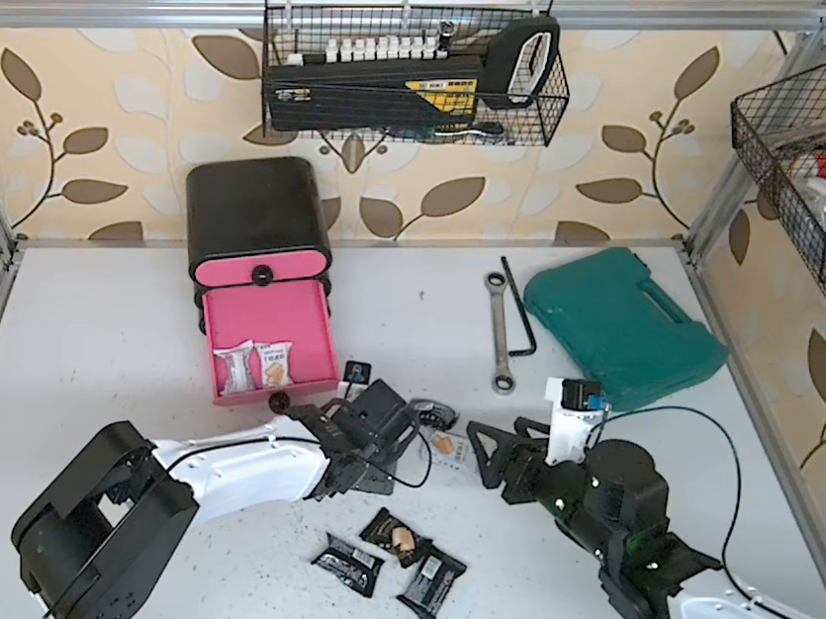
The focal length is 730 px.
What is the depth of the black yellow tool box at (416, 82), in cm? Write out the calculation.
Opposite edges: (410, 35), (421, 129)
Actual size: about 10.9 cm
Size in the image = sqrt((421 - 410)^2 + (129 - 35)^2) = 95 px
Depth = focal length * actual size / size in the image = 730 * 10.9 / 95 = 83.8 cm
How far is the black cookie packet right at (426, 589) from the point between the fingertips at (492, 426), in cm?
20.7
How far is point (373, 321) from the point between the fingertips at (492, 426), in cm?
32.6
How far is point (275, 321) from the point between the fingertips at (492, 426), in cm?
33.4
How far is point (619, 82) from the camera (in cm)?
102.4
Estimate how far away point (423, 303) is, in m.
1.16
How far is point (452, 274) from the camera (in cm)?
121.2
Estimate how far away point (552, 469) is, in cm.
75.5
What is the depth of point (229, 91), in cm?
103.3
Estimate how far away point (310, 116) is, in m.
0.87
